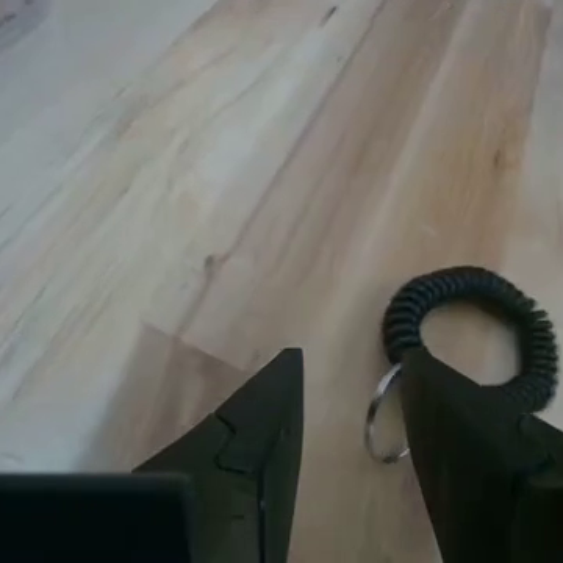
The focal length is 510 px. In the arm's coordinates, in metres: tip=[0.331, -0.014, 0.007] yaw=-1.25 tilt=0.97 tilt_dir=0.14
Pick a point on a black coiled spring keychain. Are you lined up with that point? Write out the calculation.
Black coiled spring keychain: at (471, 319)
Going straight down, the gripper lands at: (334, 402)
Gap right in the picture ≈ 0.042 m
Gap up in the picture ≈ 0.029 m
Picture right, in the arm's axes = (cos(yaw), sin(yaw)) = (cos(-1.25), sin(-1.25)) = (0.315, -0.949)
Picture up, in the arm's axes = (-sin(yaw), cos(yaw)) = (0.949, 0.315)
Move = gap right × picture right + gap up × picture up = 0.042 × (0.315, -0.949) + 0.029 × (0.949, 0.315) = (0.041, -0.031) m
Goal = tip + move = (0.331, -0.014) + (0.041, -0.031) = (0.372, -0.045) m
Length of the move = √(0.041² + (-0.031)²) = 0.051 m
Lined up (within 0.02 m)? 0.051 ≥ 0.02, so no
